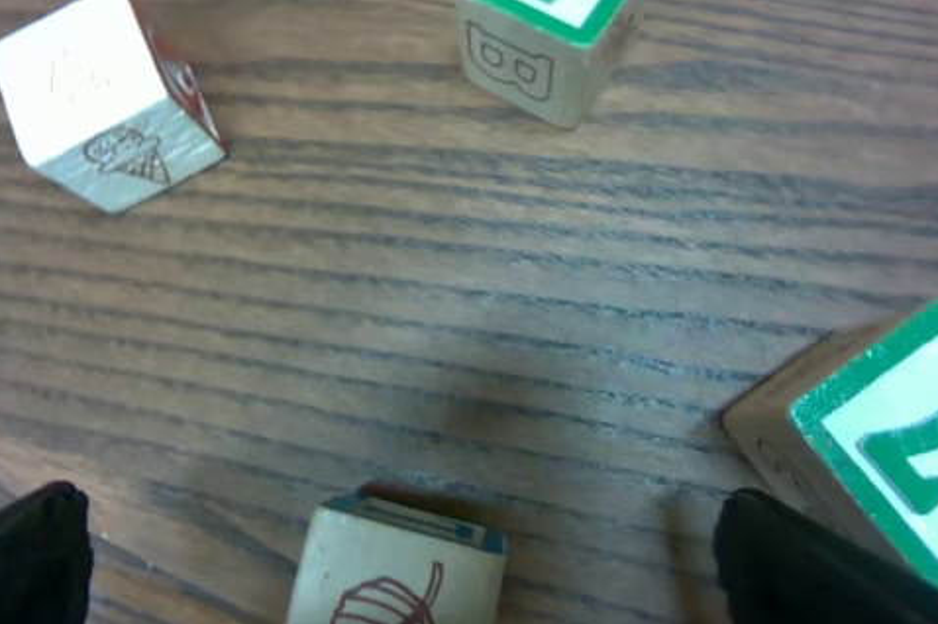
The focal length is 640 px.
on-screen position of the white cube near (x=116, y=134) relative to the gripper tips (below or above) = above
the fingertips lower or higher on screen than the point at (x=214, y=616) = higher
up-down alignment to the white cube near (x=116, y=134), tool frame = 1.8 inches up
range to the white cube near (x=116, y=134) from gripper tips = 3.6 inches
